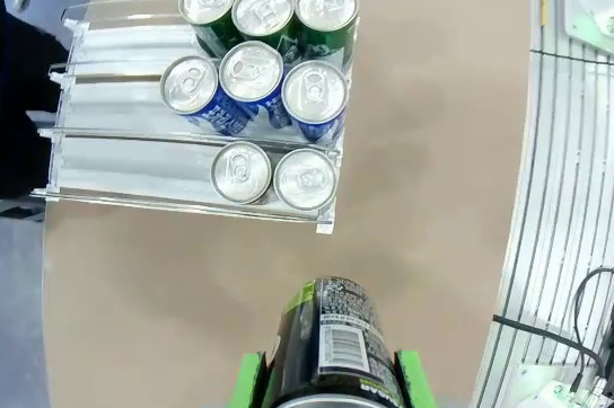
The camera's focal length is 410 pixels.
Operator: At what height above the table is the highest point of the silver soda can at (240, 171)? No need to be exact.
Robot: It reaches 124 millimetres.
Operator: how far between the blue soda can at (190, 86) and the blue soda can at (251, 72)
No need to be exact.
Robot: About 52 millimetres.
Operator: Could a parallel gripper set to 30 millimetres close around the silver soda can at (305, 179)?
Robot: no
